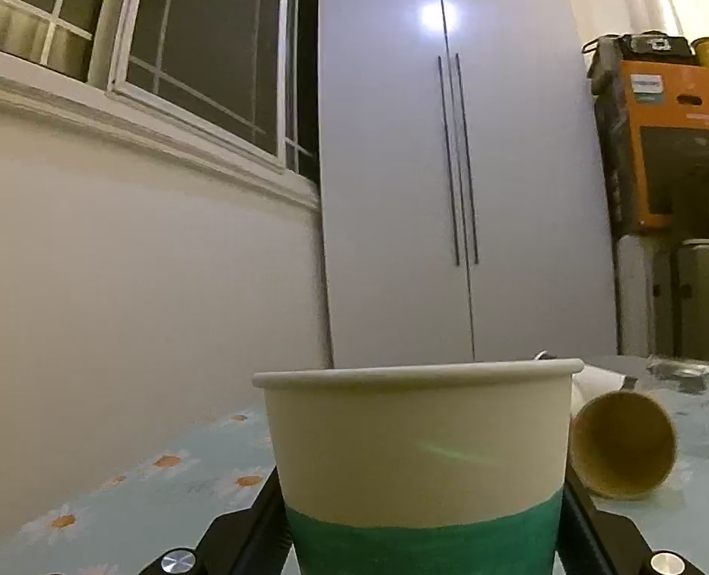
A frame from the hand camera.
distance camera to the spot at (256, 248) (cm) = 130.9
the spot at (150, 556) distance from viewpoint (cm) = 22.7
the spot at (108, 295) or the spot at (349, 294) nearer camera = spot at (108, 295)
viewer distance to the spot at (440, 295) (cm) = 158.5
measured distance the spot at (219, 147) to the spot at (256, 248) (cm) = 31.5
